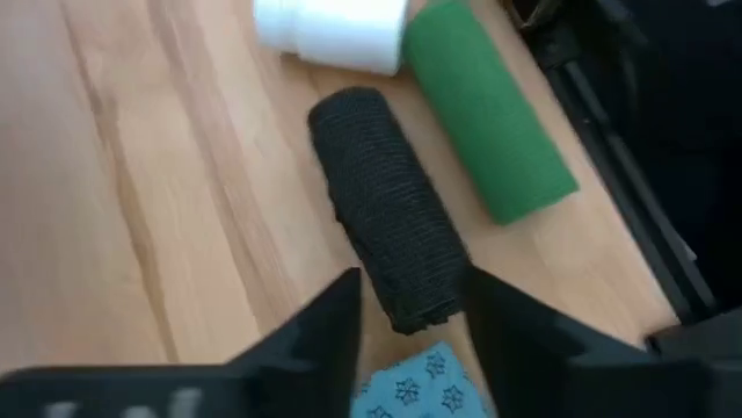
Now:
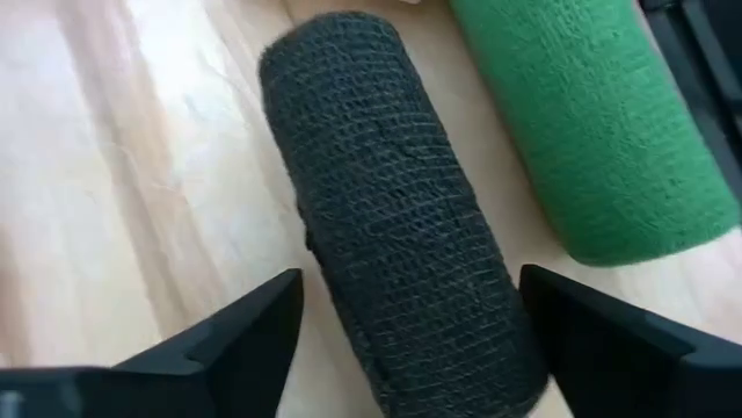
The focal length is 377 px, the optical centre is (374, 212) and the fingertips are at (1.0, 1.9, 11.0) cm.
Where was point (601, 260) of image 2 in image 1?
[509, 222]
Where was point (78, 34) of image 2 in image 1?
[192, 110]
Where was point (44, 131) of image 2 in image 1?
[171, 167]
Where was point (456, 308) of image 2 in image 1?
[424, 240]
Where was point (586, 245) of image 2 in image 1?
[499, 214]
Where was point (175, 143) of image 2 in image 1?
[249, 170]
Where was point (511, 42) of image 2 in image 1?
[448, 97]
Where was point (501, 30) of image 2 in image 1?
[442, 91]
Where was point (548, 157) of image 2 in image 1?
[474, 161]
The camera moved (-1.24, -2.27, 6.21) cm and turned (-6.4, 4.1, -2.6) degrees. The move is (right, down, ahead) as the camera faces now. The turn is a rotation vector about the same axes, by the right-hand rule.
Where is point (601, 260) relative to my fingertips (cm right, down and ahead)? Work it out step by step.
Match in image 1: (509, 222)
Lens distortion: small
Without the rotation = (509, 222) rotated by (6.4, -4.1, 2.6) degrees = (480, 185)
Parallax in x = 480 - 601 = -121 px
Pixels from centre = 480 - 374 = 106 px
Depth = (focal length × move right - pixels from centre × move ahead) / parallax = (377 × (-1.24) - 106 × 6.21) / (-121) = (-467.48 - 658.26) / (-121) = -1125.74 / (-121) = 9.3 cm
Right of the camera = (x - centre x) × depth / focal length = (601 - 374) × 9.3 / 377 = 5.6 cm
Down from the camera = (y - centre y) × depth / focal length = (260 - 212) × 9.3 / 377 = 1.2 cm
From the fingertips = (right, down, depth) - fingertips = (5.6, 1.2, 9.3) - (1.0, 1.9, 11.0) = (4.6, -0.7, -1.7) cm
Between the fingers? maybe
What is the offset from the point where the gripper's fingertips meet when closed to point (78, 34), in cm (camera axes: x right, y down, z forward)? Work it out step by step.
Match in image 1: (192, 110)
Lens distortion: small
Without the rotation = (192, 110) rotated by (6.4, -4.1, 2.6) degrees = (156, 49)
Parallax in x = 156 - 78 = 78 px
Pixels from centre = 156 - 374 = -218 px
Depth = (focal length × move right - pixels from centre × move ahead) / parallax = (377 × (-1.24) - (-218) × 6.21) / 78 = (-467.48 - (-1353.78)) / 78 = 886.3 / 78 = 11.4 cm
Right of the camera = (x - centre x) × depth / focal length = (78 - 374) × 11.4 / 377 = -9.0 cm
Down from the camera = (y - centre y) × depth / focal length = (34 - 212) × 11.4 / 377 = -5.4 cm
From the fingertips = (right, down, depth) - fingertips = (-9.0, -5.4, 11.4) - (1.0, 1.9, 11.0) = (-10.0, -7.3, 0.4) cm
Between the fingers? no
